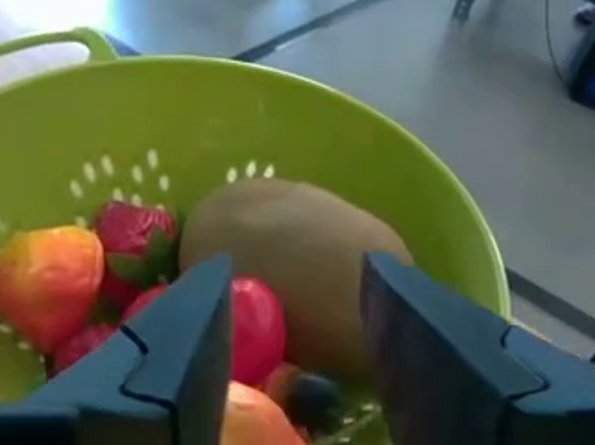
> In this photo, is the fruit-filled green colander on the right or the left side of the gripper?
left
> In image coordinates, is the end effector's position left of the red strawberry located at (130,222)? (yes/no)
No.
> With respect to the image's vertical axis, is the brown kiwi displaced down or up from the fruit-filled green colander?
down
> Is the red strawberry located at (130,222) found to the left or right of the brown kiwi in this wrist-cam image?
left
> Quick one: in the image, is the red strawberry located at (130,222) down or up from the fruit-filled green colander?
down
